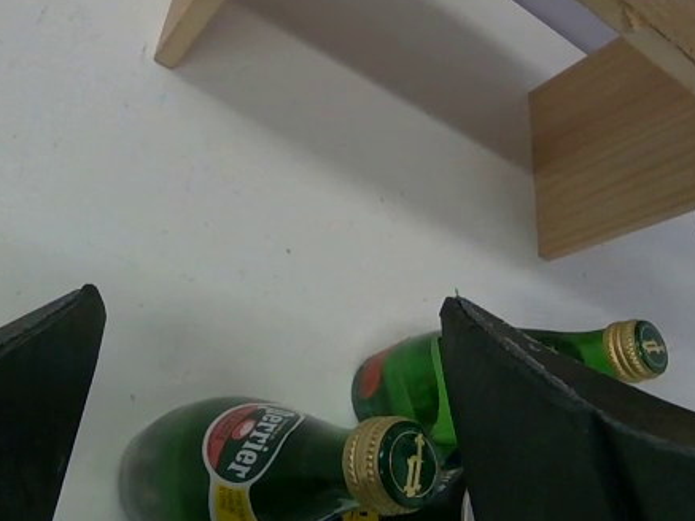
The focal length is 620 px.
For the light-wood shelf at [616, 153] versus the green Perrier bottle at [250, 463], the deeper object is the light-wood shelf.
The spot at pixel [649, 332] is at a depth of 0.294 metres.
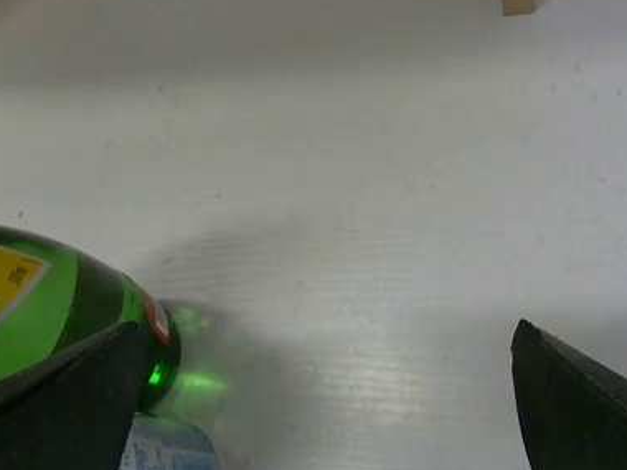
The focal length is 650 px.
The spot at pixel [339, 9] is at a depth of 0.348 metres.
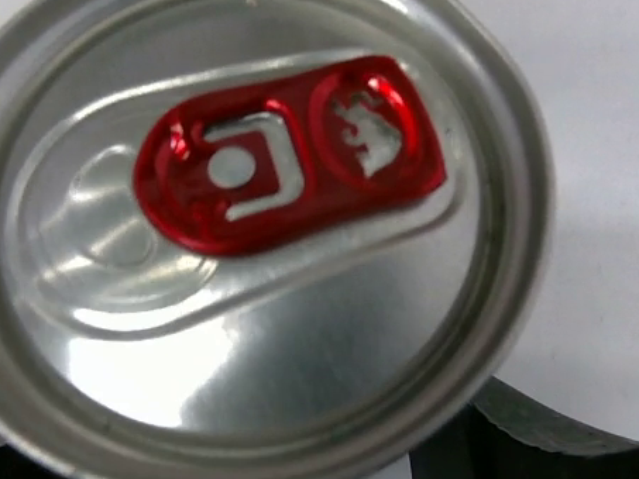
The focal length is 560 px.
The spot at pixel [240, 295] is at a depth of 0.074 metres.
